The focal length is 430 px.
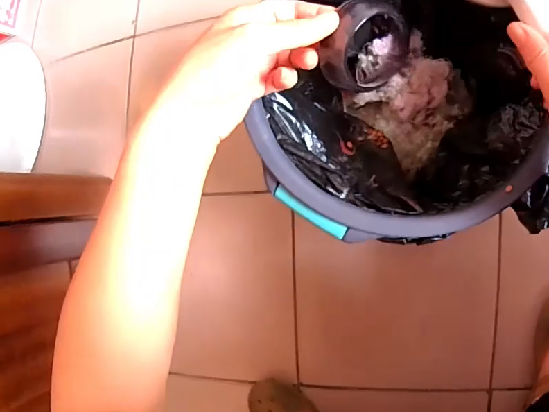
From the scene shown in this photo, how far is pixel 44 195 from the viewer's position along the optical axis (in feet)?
1.669

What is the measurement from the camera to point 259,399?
23.91 inches

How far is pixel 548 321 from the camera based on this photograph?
0.492 meters

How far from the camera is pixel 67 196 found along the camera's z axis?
52.4cm

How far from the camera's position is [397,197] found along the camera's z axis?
1.116ft

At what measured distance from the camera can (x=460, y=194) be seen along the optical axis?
317 millimetres

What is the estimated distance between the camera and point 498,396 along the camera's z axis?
54.3 centimetres

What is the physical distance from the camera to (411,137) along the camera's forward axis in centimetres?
44.1

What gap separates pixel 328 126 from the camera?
1.314 feet
